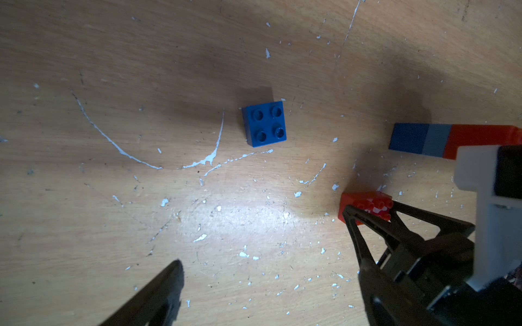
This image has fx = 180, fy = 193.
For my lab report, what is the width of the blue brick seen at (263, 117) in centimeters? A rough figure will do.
3
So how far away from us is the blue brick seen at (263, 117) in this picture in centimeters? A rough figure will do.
15
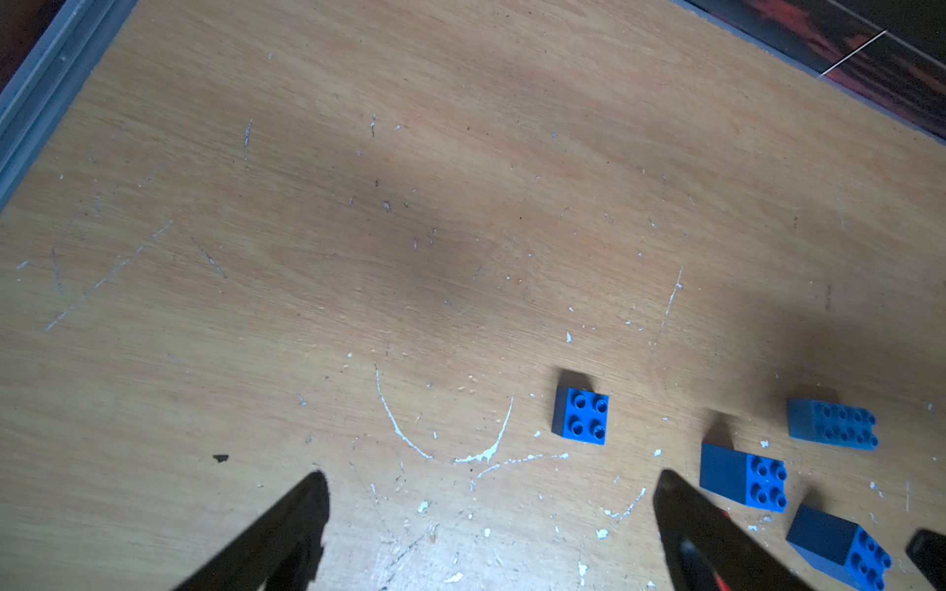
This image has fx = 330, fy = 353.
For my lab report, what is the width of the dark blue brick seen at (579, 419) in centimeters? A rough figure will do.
4
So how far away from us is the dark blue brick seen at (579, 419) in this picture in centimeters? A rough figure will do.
23
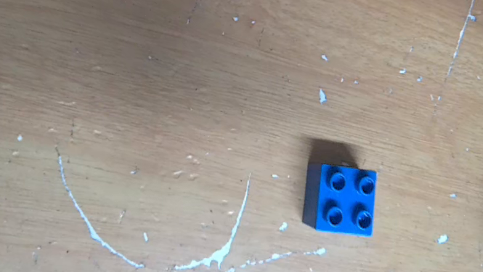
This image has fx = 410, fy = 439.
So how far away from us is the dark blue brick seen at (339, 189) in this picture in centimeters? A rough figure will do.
22
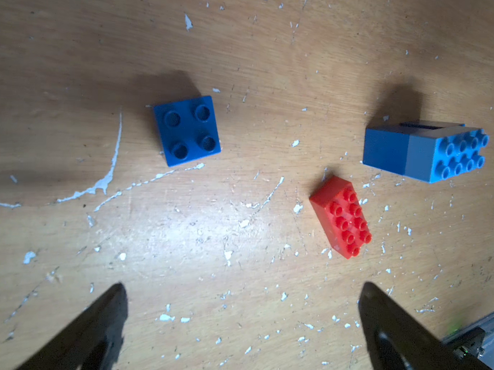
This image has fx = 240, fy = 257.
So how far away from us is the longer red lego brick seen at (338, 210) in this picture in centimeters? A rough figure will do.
20
